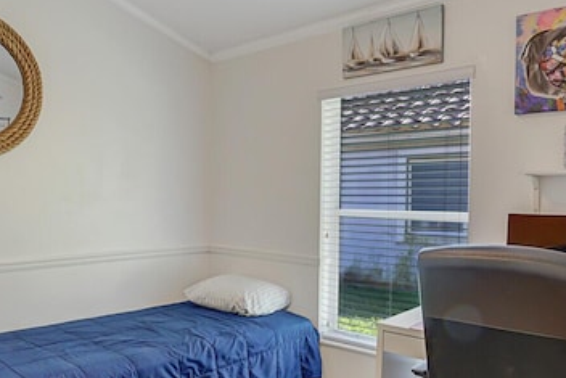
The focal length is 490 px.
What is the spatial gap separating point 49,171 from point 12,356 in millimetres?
1081

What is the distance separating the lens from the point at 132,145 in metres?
3.24

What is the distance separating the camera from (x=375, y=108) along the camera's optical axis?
2991mm

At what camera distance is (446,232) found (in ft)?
8.98

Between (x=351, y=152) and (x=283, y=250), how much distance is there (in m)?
0.80

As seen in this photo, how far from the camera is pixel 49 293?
2782mm

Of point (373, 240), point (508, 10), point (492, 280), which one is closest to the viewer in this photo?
point (492, 280)

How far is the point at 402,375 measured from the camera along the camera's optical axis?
97.9 inches

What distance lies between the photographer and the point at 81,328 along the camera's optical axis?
2649 mm

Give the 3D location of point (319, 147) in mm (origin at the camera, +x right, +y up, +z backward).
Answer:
(220, 270, -3147)

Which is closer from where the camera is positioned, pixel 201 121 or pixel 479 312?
pixel 479 312

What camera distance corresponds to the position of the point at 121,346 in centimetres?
236

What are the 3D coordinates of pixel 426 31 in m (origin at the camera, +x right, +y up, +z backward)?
(0.77, 0.86, -2.70)

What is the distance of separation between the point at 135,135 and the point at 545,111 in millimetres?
2382

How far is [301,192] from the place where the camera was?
3.23 metres

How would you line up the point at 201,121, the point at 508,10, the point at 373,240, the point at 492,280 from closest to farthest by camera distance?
the point at 492,280
the point at 508,10
the point at 373,240
the point at 201,121

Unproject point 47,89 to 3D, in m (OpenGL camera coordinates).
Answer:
(-1.38, 0.58, -2.76)

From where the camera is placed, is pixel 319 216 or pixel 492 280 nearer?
pixel 492 280

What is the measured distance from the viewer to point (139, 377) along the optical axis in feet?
7.15

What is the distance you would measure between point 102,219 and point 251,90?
1.36 meters

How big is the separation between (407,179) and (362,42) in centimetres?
85

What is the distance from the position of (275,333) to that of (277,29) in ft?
6.33

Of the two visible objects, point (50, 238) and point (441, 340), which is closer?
point (441, 340)
